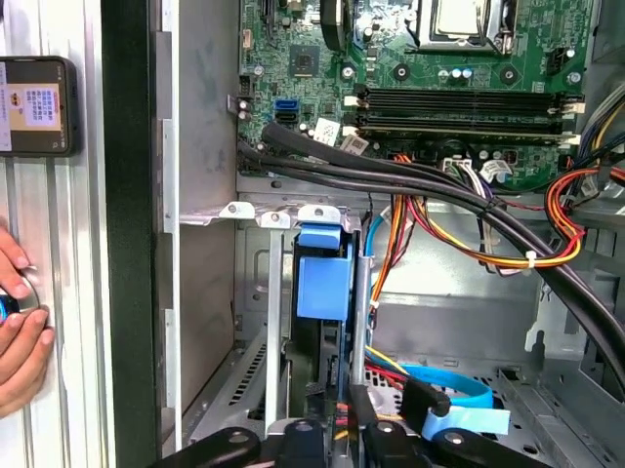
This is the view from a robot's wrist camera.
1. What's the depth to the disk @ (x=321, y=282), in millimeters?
Around 161 mm.
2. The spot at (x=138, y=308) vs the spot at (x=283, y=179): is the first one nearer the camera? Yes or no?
Yes.
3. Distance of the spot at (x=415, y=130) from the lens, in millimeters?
The depth is 248 mm.
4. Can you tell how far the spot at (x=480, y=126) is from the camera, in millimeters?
Roughly 273 mm from the viewpoint.
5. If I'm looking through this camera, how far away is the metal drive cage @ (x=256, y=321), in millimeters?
Maybe 329 mm.
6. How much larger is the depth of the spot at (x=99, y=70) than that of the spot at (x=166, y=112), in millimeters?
Looks like 170 mm.
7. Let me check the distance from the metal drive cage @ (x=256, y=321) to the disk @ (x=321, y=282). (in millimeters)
I'd say 183 mm.
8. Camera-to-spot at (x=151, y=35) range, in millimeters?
Maybe 140 mm.
